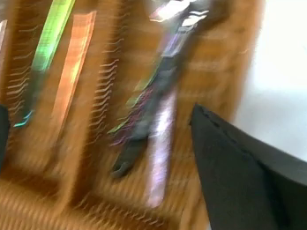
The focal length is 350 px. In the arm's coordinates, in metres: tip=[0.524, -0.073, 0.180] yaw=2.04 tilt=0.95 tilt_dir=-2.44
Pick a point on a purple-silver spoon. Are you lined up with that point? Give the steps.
Purple-silver spoon: pixel (171, 60)
Going straight down, the gripper lands at: (159, 98)
Error right in the image ≈ 0.009 m
Error up in the image ≈ 0.031 m
Image right, in the arm's axes = (cos(yaw), sin(yaw)) = (cos(2.04), sin(2.04)) = (-0.452, 0.892)
Image up, in the arm's axes = (-sin(yaw), cos(yaw)) = (-0.892, -0.452)
Move = error right × image right + error up × image up = 0.009 × (-0.452, 0.892) + 0.031 × (-0.892, -0.452) = (-0.032, -0.006) m
New position = tip + move = (0.524, -0.073) + (-0.032, -0.006) = (0.492, -0.079) m
Length of the move = √((-0.032)² + (-0.006)²) = 0.033 m
Lined up (within 0.02 m)? 0.033 ≥ 0.02, so no
